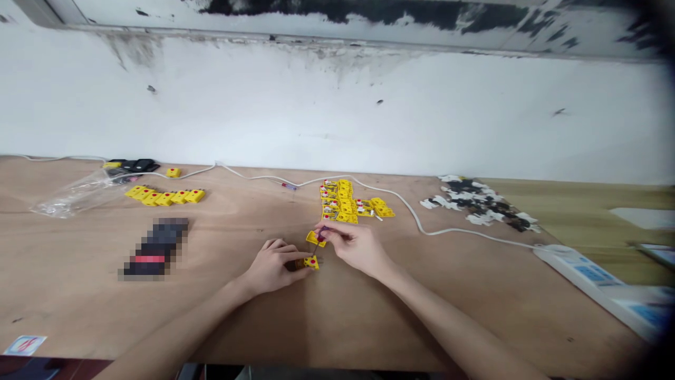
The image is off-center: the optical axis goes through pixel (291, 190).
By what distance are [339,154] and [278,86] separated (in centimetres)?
31.3

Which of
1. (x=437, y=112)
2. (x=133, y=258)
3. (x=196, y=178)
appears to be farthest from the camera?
(x=196, y=178)

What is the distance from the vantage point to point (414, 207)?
0.514 metres

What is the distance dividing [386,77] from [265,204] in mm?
500

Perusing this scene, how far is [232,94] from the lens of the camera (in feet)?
1.344

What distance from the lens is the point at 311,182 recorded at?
0.576m

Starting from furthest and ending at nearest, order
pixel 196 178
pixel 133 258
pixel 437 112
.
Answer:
pixel 196 178, pixel 437 112, pixel 133 258

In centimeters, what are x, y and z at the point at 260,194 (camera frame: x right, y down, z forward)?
(-9.8, 1.5, 53.4)

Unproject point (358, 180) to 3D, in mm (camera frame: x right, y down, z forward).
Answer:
(240, -47, 598)

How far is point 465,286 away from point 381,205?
0.887ft

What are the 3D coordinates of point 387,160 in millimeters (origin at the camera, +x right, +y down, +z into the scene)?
(344, -143, 596)

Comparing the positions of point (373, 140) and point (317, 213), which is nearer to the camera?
point (317, 213)

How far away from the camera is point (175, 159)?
0.630 metres

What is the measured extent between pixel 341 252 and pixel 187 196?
0.467m

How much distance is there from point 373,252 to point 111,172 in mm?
850

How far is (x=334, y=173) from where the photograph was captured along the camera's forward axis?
0.618 metres

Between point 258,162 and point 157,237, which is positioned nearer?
point 157,237

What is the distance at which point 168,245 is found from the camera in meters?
0.414

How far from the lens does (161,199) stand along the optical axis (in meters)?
0.486

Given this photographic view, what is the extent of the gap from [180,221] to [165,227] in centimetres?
3.6

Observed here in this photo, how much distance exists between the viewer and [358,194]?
1.777 feet

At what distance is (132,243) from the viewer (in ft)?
1.189

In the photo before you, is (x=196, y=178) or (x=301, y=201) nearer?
(x=301, y=201)
